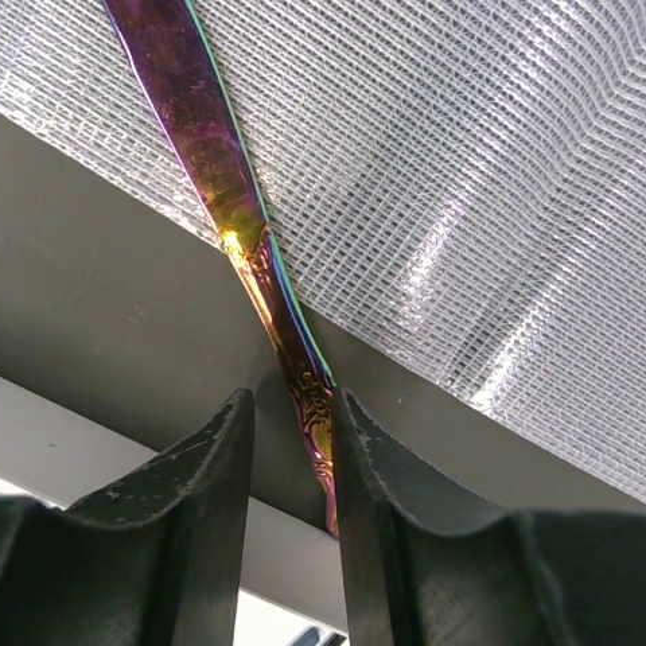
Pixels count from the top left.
Give me the fingertip distance to the iridescent serrated knife.

approx 98 millimetres

